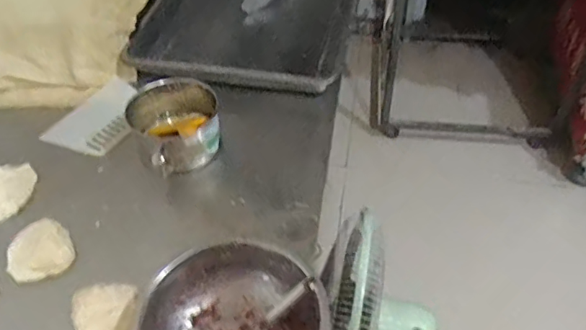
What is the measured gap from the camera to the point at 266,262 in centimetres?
64.6

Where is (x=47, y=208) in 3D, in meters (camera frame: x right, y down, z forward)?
(-0.355, 0.063, 0.780)

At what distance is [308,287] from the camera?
1.961ft

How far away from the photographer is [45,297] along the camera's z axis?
2.194 ft

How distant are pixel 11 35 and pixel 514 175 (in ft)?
4.732

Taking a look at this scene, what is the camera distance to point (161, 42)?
102.7 cm

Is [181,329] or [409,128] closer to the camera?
[181,329]

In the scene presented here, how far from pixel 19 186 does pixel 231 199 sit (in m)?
0.301

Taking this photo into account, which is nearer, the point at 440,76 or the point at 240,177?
the point at 240,177

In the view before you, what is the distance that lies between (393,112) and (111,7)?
1073 mm

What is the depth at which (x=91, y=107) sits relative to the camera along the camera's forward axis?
894 mm

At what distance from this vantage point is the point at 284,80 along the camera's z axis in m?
0.864

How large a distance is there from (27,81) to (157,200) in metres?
0.363

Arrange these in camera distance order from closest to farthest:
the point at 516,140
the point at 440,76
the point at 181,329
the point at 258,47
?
the point at 181,329
the point at 258,47
the point at 516,140
the point at 440,76

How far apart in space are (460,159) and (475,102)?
198mm

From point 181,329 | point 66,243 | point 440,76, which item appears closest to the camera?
point 181,329

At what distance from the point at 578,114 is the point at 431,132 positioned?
1.346 ft

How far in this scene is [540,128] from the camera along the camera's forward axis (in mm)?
1655

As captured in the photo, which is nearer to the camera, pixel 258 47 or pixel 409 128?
pixel 258 47

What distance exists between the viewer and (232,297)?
66.0cm

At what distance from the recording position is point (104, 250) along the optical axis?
699 mm

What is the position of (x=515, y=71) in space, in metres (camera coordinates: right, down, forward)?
(0.721, -0.303, 1.753)

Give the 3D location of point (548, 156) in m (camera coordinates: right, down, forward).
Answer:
(0.784, -0.025, 1.653)
